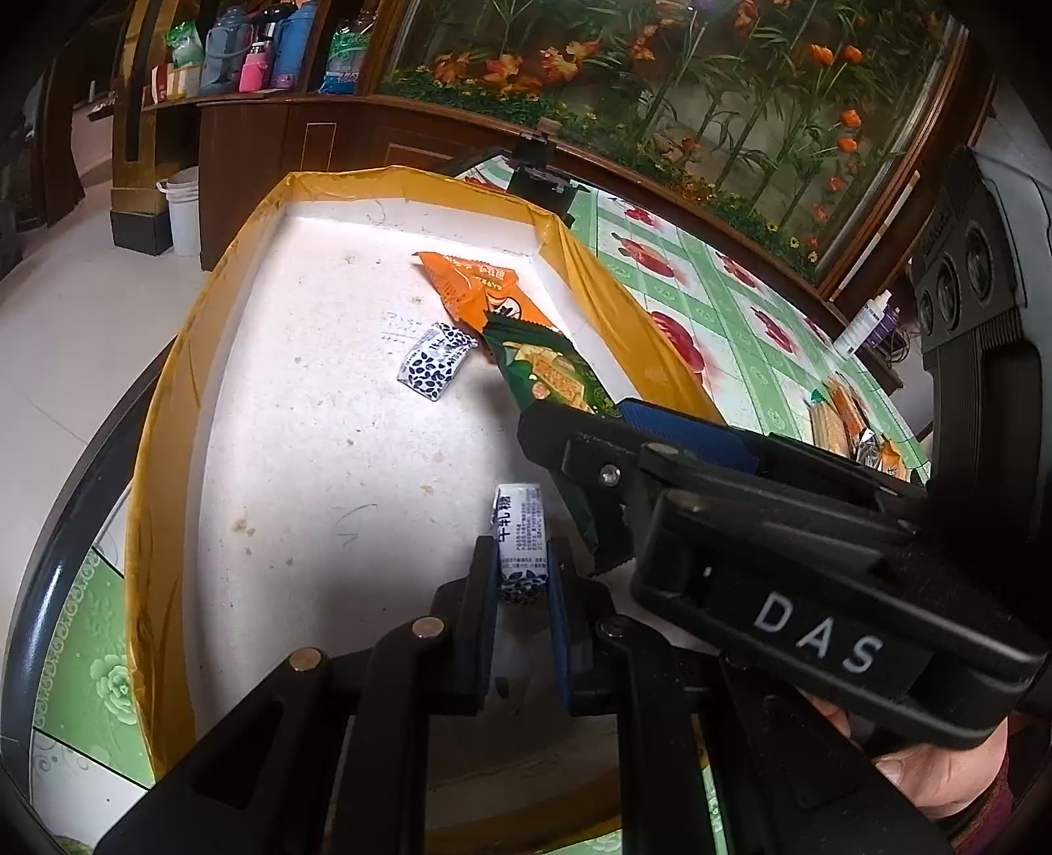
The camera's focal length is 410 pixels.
Prompt: Reading the picture as a north-up map, is the small blue-and-white candy near (519, 526) further north than the green packet near (551, 375)?
Response: no

Prompt: If a robot cleared objects in order of distance from the camera, nearest first, would the small blue-and-white candy near (519, 526) be cleared before the orange packet near (459, 283)?
Response: yes

Prompt: If someone said the small blue-and-white candy near (519, 526) is nearer the camera than the orange packet near (459, 283), would they be wrong or right?
Response: right

